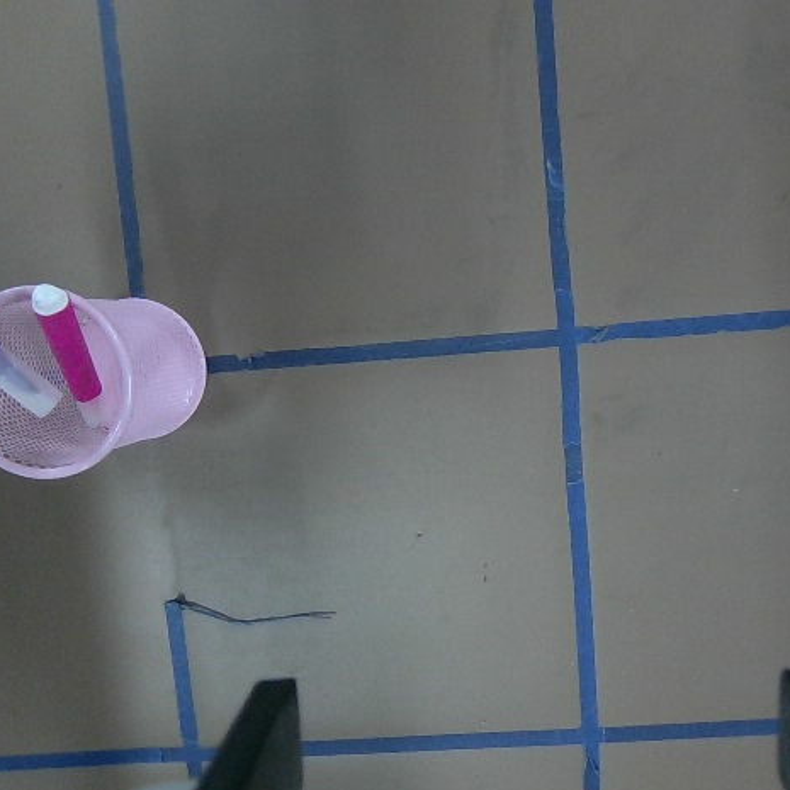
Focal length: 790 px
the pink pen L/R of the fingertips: left
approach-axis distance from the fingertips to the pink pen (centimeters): 20.0
